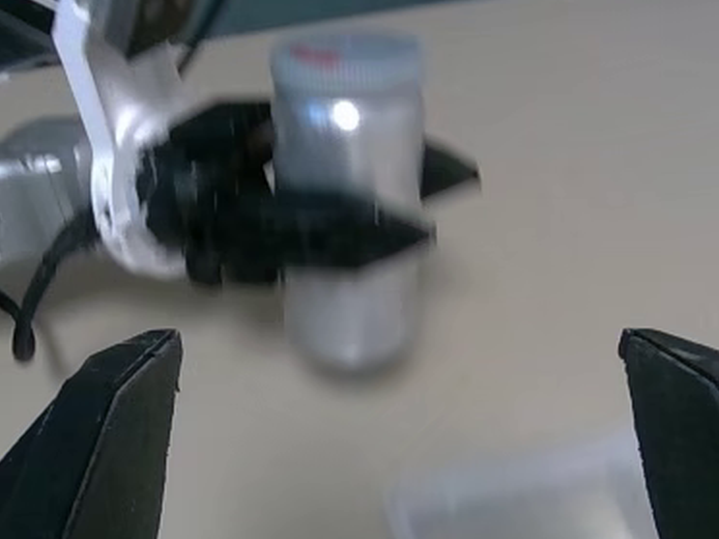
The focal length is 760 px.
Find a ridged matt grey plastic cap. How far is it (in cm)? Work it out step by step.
Location: (319, 62)
Opposite edges: (271, 67), (422, 61)
Apparent size = sqrt((422 - 271)^2 + (67 - 61)^2) = 151 px
Physical size ≈ 5.4 cm
Distance = focal length * physical size / apparent size = 760 * 5.4 / 151 = 27.2 cm
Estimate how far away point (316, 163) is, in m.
0.28
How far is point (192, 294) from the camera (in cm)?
42.1
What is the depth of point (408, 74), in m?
0.27
